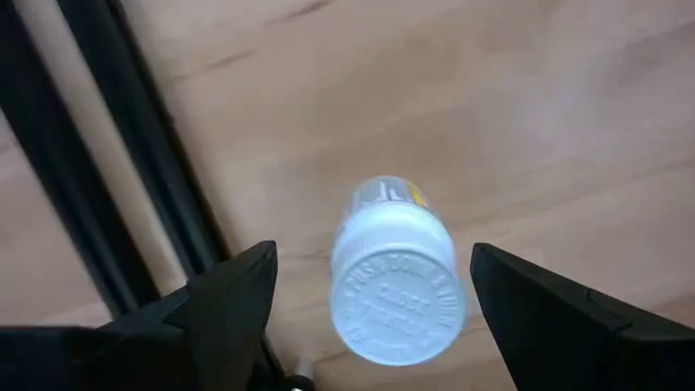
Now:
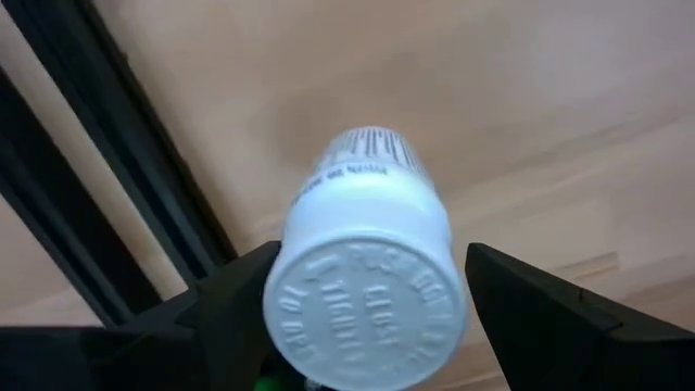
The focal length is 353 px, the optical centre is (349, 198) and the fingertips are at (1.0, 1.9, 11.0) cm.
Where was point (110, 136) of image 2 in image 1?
[154, 173]
